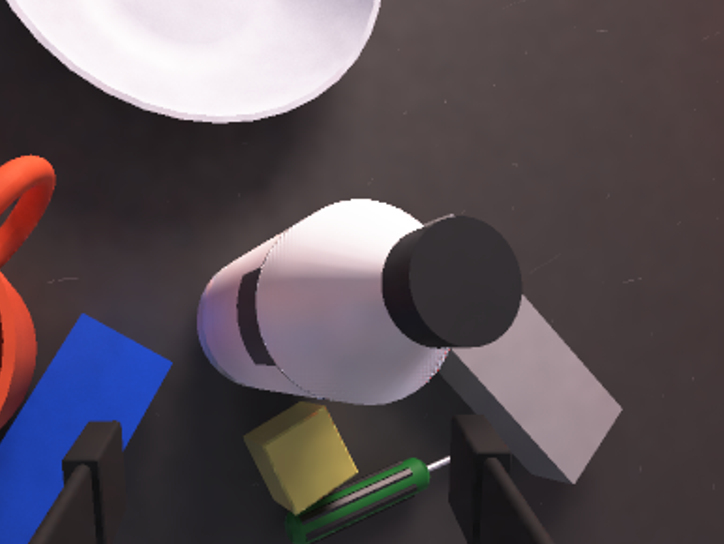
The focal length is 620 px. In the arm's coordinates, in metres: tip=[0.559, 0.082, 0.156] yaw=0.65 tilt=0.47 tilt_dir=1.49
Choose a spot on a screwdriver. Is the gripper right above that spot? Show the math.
Screwdriver: at (359, 499)
Going straight down, the gripper lands at: (193, 417)
Error right in the image ≈ 0.073 m
Error up in the image ≈ -0.038 m
Image right, in the arm's axes = (cos(yaw), sin(yaw)) = (cos(0.65), sin(0.65)) = (0.796, 0.605)
Image up, in the arm's axes = (-sin(yaw), cos(yaw)) = (-0.605, 0.796)
Move = error right × image right + error up × image up = 0.073 × (0.796, 0.605) + (-0.038) × (-0.605, 0.796) = (0.081, 0.014) m
Goal = tip + move = (0.559, 0.082) + (0.081, 0.014) = (0.640, 0.096) m
Length of the move = √(0.081² + 0.014²) = 0.082 m
Lined up (within 0.02 m)? 0.082 ≥ 0.02, so no
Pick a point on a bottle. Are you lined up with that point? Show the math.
Bottle: at (359, 302)
Going straight down, the gripper lands at: (193, 417)
Error right in the image ≈ 0.016 m
Error up in the image ≈ 0.039 m
Image right, in the arm's axes = (cos(yaw), sin(yaw)) = (cos(0.65), sin(0.65)) = (0.796, 0.605)
Image up, in the arm's axes = (-sin(yaw), cos(yaw)) = (-0.605, 0.796)
Move = error right × image right + error up × image up = 0.016 × (0.796, 0.605) + 0.039 × (-0.605, 0.796) = (-0.011, 0.041) m
Goal = tip + move = (0.559, 0.082) + (-0.011, 0.041) = (0.548, 0.123) m
Length of the move = √((-0.011)² + 0.041²) = 0.042 m
Lined up (within 0.02 m)? 0.042 ≥ 0.02, so no
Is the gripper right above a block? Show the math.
Block: at (301, 454)
Going straight down, the gripper lands at: (193, 417)
Error right in the image ≈ 0.040 m
Error up in the image ≈ -0.014 m
Image right, in the arm's axes = (cos(yaw), sin(yaw)) = (cos(0.65), sin(0.65)) = (0.796, 0.605)
Image up, in the arm's axes = (-sin(yaw), cos(yaw)) = (-0.605, 0.796)
Move = error right × image right + error up × image up = 0.040 × (0.796, 0.605) + (-0.014) × (-0.605, 0.796) = (0.040, 0.013) m
Goal = tip + move = (0.559, 0.082) + (0.040, 0.013) = (0.599, 0.095) m
Length of the move = √(0.040² + 0.013²) = 0.042 m
Lined up (within 0.02 m)? 0.042 ≥ 0.02, so no
